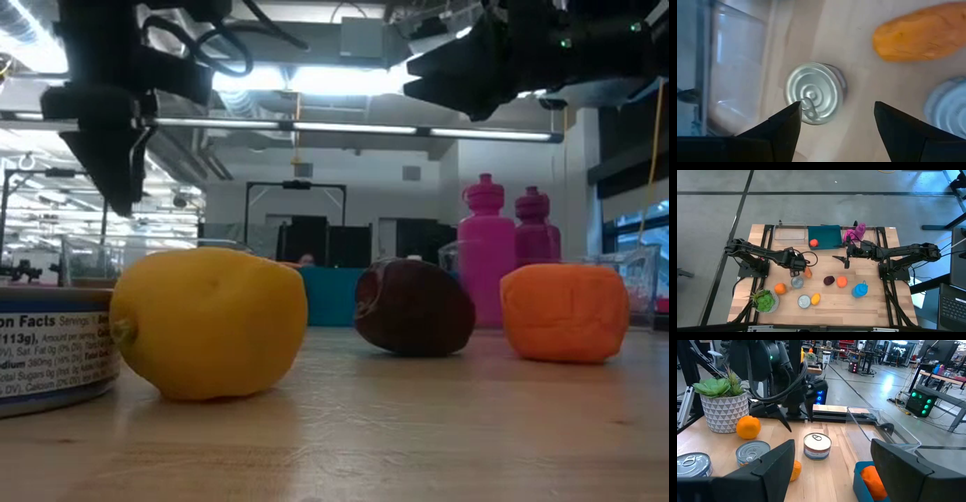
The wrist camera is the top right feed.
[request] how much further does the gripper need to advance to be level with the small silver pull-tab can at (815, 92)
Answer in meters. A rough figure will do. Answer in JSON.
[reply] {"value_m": 0.08}
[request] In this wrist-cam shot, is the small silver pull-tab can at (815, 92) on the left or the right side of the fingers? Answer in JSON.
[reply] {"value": "left"}
